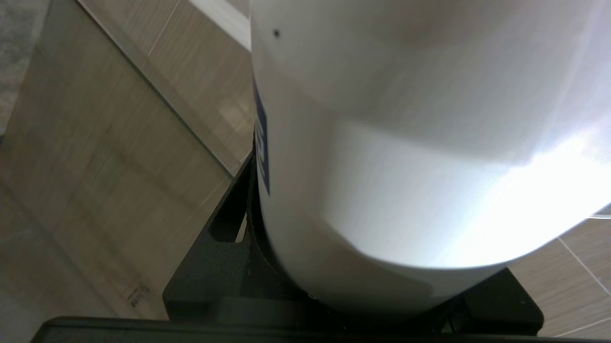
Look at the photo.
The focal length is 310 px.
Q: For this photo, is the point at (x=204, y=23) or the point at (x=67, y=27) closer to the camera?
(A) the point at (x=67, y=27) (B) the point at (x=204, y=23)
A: B
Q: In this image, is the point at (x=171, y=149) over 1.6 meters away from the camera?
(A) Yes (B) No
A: B
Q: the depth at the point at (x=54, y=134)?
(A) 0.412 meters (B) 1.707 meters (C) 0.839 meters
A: C
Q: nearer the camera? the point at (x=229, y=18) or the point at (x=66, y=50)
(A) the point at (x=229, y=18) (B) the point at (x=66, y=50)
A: A
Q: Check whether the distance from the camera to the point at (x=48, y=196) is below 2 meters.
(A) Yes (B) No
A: A
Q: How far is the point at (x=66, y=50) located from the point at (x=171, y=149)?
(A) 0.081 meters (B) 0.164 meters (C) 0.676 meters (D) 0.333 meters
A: D
